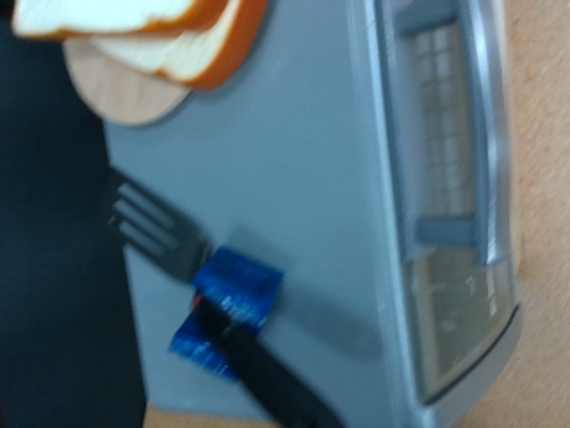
**Estimate how far from the lens pixel 24,411 is.**
53.9 centimetres

**What's the distance from my viewpoint to pixel 145,268?**
35.2 centimetres

**Depth difference? pixel 198,387 vs. pixel 499,134.**
10.4 centimetres

**What's the camera's distance to pixel 472,364?**
32.8 centimetres

**pixel 317,186 further than 60 centimetres from cam
Return a boolean.**
false

**Compute the depth of pixel 287,139 in camera coordinates.**
29.3 centimetres

**Give an estimate of the distance between pixel 499,134 and pixel 24,411.**
51.7 centimetres

